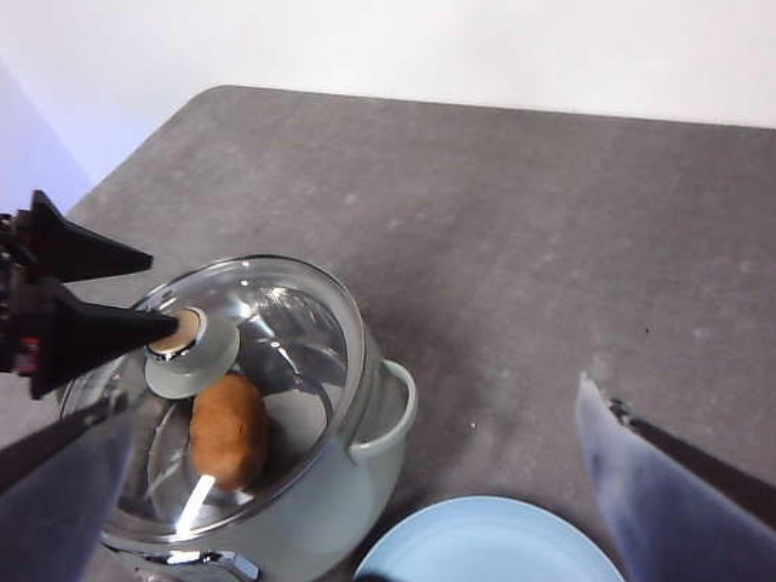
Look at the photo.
Suppose the left side of the image were blacked out. Would the orange-brown potato be hidden?
Answer: yes
For someone facing the lens head-on, which arm, left or right, could reach the orange-brown potato without crossing their body?
Answer: right
With y growing downward, would a filter keeping objects whose y is smaller than the y of the lid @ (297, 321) keep the orange-brown potato?
Answer: no
In the camera view, is neither 'the gripper is right of the lid' nor 'the lid is left of the gripper' false?
Answer: yes
